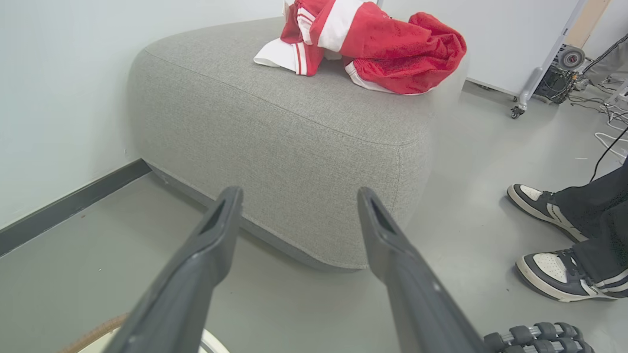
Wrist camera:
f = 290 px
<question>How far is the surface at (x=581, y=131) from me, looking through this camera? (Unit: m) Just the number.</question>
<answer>1.49</answer>
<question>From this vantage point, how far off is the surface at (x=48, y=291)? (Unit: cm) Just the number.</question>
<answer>43</answer>
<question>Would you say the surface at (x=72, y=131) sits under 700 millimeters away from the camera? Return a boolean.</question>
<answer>True</answer>
